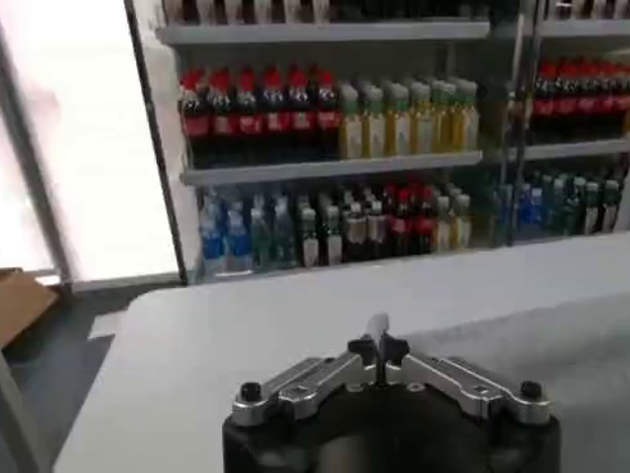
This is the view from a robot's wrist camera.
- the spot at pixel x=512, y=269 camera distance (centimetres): 47.5
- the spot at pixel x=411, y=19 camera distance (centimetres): 117.6
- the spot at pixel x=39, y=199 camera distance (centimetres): 174.0
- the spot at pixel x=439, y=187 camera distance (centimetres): 145.7
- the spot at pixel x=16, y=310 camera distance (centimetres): 161.5
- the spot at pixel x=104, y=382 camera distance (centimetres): 35.5
